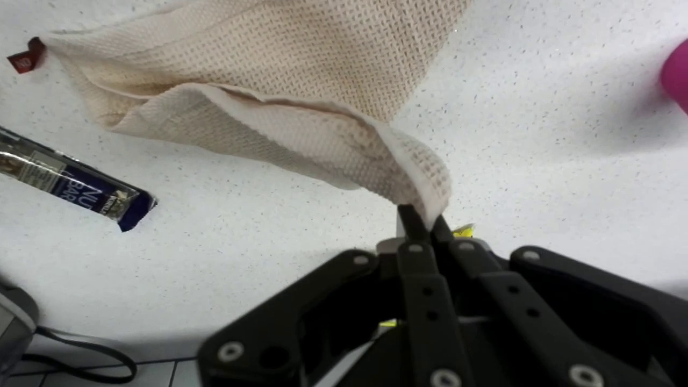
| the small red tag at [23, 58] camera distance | 10.5in |
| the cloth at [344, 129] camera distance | 8.4in |
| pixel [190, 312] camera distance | 20.0in |
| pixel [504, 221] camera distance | 16.5in |
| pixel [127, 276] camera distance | 17.6in |
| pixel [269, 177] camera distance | 13.9in |
